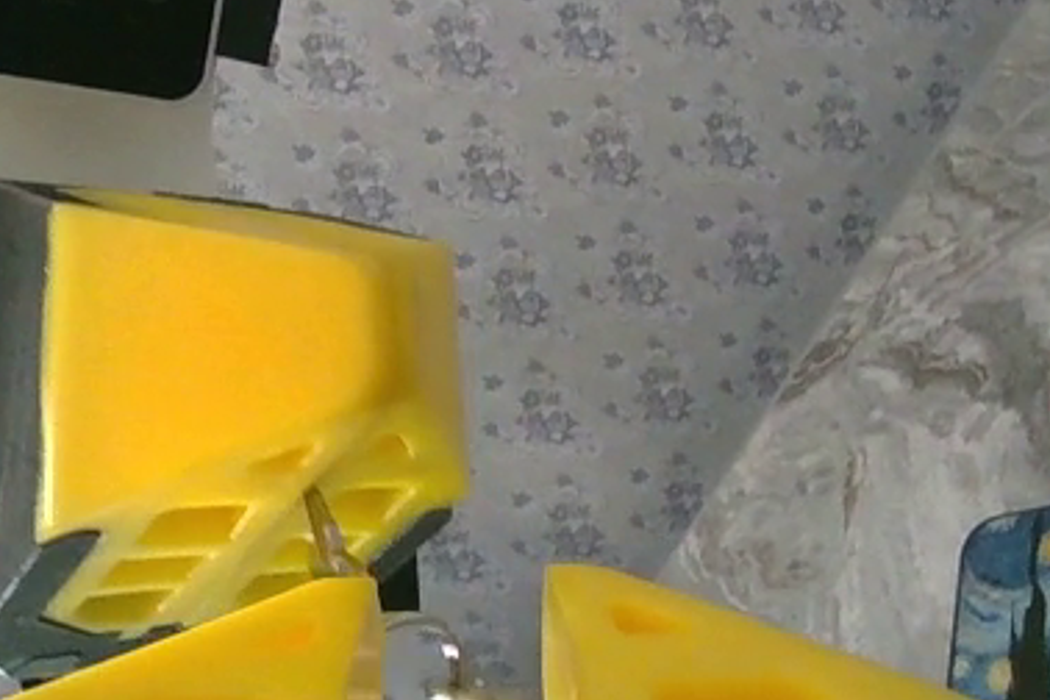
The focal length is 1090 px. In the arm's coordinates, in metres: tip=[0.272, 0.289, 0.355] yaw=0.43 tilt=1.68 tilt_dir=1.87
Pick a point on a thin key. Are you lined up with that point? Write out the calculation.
Thin key: at (320, 523)
Spot straight below the gripper: below the image
Gap right in the image ≈ -0.013 m
Gap up in the image ≈ 0.022 m
Image right, in the arm's axes = (cos(yaw), sin(yaw)) = (cos(0.43), sin(0.43)) = (0.909, 0.417)
Image up, in the arm's axes = (-sin(yaw), cos(yaw)) = (-0.417, 0.909)
Move = gap right × image right + gap up × image up = -0.013 × (0.909, 0.417) + 0.022 × (-0.417, 0.909) = (-0.021, 0.015) m
Target = tip + move = (0.272, 0.289) + (-0.021, 0.015) = (0.251, 0.304) m
Distance to move = √((-0.021)² + 0.015²) = 0.026 m
Lined up (within 0.02 m)? 0.026 ≥ 0.02, so no
